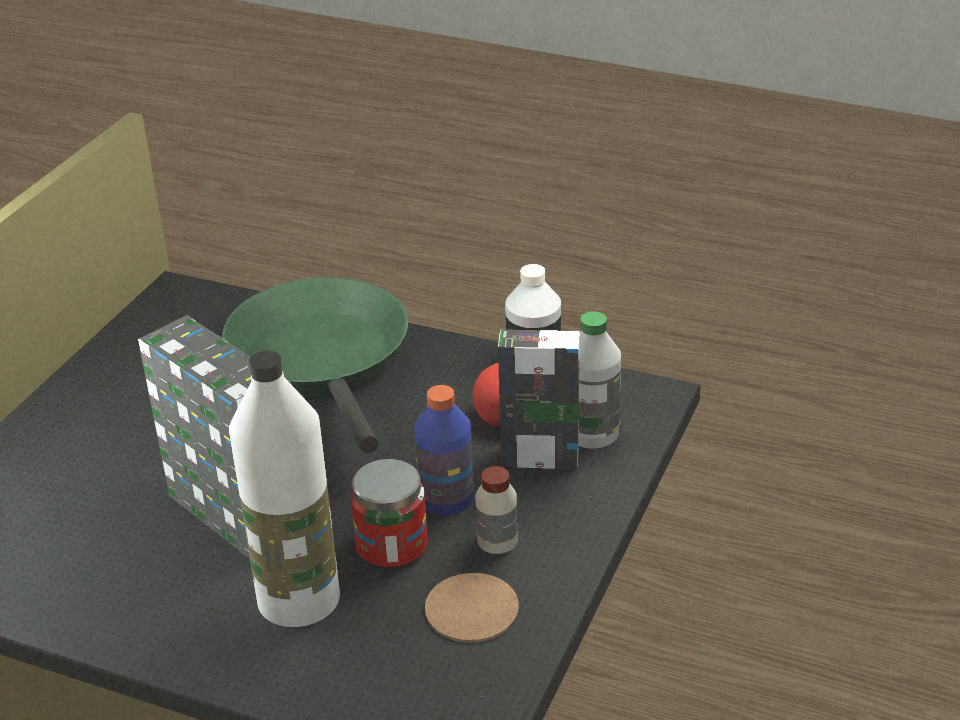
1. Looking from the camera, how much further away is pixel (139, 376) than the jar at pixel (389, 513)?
0.35 metres
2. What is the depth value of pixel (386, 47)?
5.06 metres
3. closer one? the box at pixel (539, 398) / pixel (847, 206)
the box at pixel (539, 398)
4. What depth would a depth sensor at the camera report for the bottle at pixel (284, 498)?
1.46 metres
